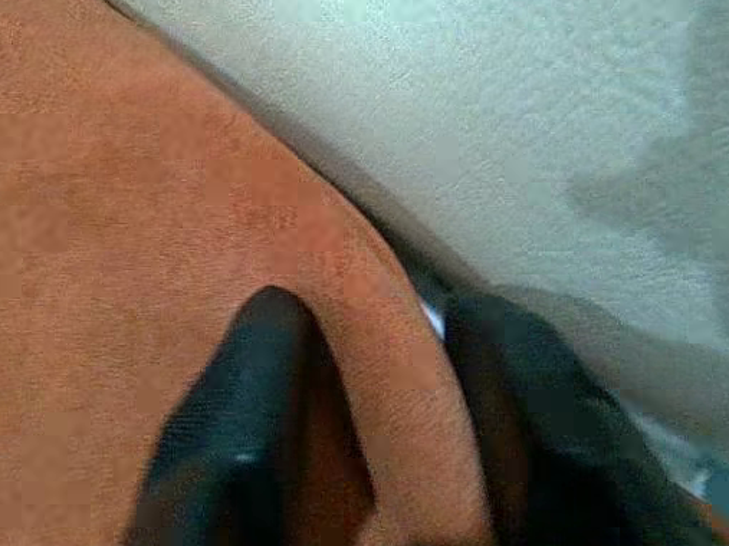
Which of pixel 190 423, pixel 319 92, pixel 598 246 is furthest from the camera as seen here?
pixel 319 92

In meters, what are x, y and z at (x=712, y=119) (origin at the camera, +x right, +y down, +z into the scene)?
(0.039, -0.017, 0.067)

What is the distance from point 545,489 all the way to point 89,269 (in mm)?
90

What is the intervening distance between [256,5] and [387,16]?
0.121 ft

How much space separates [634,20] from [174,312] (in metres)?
0.084

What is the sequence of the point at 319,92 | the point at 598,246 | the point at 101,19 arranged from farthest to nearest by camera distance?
the point at 101,19 > the point at 319,92 > the point at 598,246

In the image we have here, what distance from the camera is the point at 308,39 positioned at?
0.109 m

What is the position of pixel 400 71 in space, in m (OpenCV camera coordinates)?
(0.006, -0.033, 0.096)

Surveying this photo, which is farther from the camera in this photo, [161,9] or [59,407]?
[161,9]

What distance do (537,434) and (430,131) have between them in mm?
55

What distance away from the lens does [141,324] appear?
106 millimetres

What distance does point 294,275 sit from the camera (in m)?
0.101

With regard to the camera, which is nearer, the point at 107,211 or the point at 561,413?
the point at 561,413

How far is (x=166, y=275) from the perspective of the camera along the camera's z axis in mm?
108

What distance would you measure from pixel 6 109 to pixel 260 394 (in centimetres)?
10.1

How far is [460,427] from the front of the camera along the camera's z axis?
3.18 inches

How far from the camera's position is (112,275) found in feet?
0.362

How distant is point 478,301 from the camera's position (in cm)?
9.6

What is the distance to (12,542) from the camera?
9.4 cm

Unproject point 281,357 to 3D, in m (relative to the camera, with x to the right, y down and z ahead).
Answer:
(-0.011, 0.011, 0.077)

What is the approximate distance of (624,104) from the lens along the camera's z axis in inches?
2.87

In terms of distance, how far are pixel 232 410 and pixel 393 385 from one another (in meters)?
0.026

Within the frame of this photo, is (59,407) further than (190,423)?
Yes
